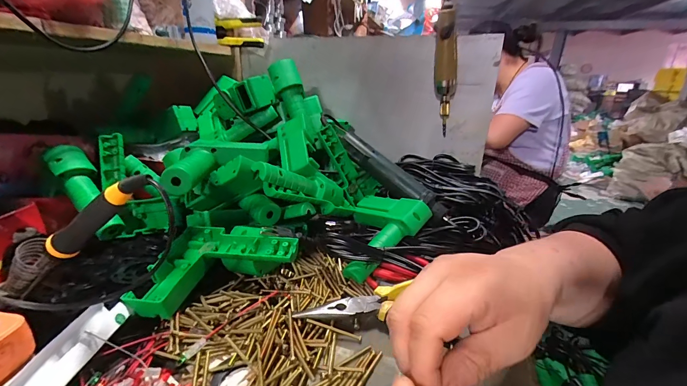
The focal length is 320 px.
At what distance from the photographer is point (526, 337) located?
18.0 cm

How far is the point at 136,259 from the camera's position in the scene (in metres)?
0.40

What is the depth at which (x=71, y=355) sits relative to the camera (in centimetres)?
24.7

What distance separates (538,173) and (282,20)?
1023 millimetres

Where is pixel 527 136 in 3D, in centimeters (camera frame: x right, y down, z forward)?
(64.1, -19.7, 110.0)

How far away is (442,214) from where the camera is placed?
1.626 feet

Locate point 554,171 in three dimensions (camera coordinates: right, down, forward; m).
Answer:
(0.774, -0.080, 1.159)

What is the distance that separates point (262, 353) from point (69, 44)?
43.3cm

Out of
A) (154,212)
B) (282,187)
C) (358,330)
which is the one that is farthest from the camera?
(154,212)

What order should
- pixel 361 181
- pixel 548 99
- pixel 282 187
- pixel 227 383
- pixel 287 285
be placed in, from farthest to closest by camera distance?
pixel 548 99 → pixel 361 181 → pixel 282 187 → pixel 287 285 → pixel 227 383

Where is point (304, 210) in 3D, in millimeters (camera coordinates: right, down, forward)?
(-52, 24, 428)

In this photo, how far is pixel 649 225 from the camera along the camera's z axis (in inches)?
10.51

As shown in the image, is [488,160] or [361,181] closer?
[361,181]

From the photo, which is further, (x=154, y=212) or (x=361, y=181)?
(x=361, y=181)

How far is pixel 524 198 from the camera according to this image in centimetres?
114.3

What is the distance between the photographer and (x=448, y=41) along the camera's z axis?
57.7 centimetres

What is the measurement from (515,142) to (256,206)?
1022 millimetres

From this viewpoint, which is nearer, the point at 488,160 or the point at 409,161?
the point at 409,161

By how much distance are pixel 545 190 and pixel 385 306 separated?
1092mm

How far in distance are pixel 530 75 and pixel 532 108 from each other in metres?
0.15

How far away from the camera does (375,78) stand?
26.85 inches

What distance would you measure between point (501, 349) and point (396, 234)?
0.861 ft

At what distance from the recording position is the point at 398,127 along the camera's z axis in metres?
0.78
